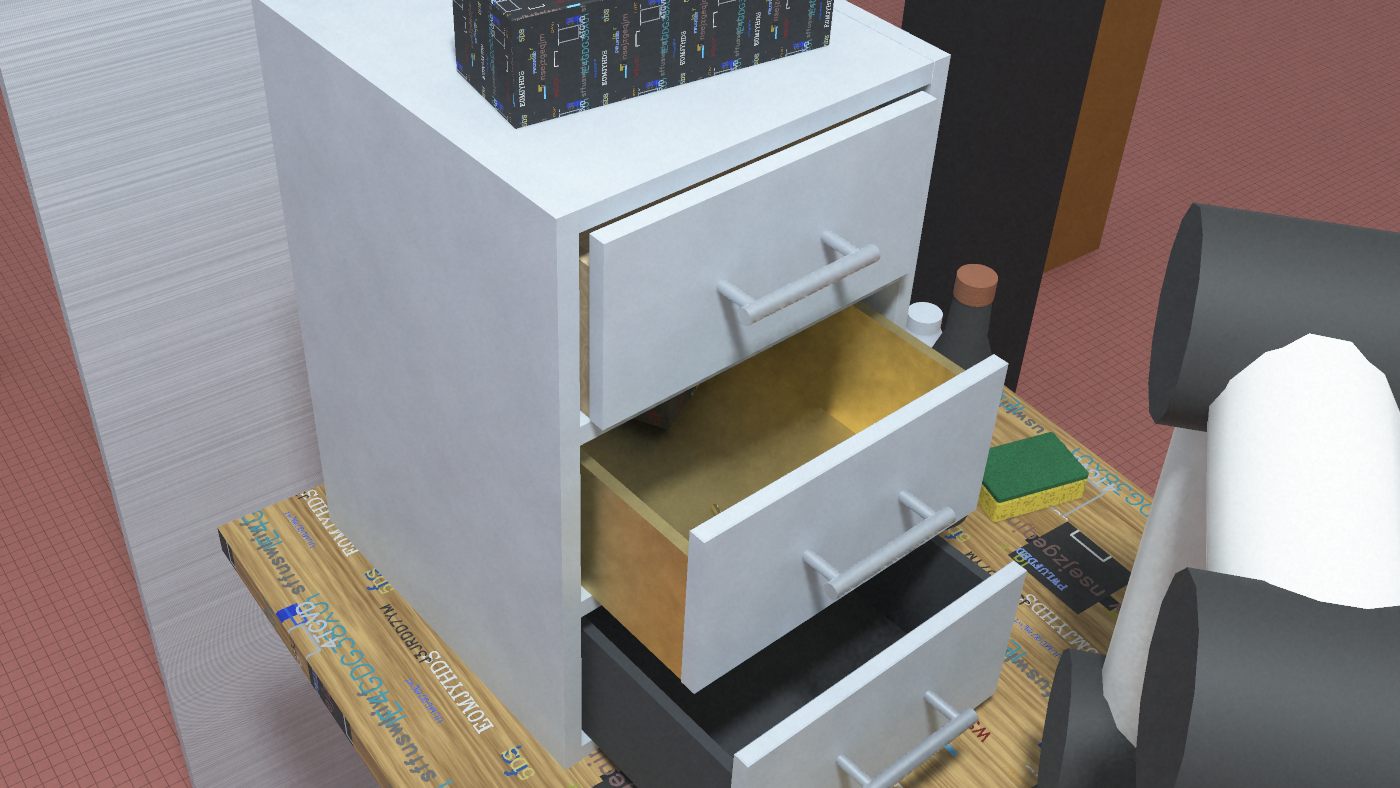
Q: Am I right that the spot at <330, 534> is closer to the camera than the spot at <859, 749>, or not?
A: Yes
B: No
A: B
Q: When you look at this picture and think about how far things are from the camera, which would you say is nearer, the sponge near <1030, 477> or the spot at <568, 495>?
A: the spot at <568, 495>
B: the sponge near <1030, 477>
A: A
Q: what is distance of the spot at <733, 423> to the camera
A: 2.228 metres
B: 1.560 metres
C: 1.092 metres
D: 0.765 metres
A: C
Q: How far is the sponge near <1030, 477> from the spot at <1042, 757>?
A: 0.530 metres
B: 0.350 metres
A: B
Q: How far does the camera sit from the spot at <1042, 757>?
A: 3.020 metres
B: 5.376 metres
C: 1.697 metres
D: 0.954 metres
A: D
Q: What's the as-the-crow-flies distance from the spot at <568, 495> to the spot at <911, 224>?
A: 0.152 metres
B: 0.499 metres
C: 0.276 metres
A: C
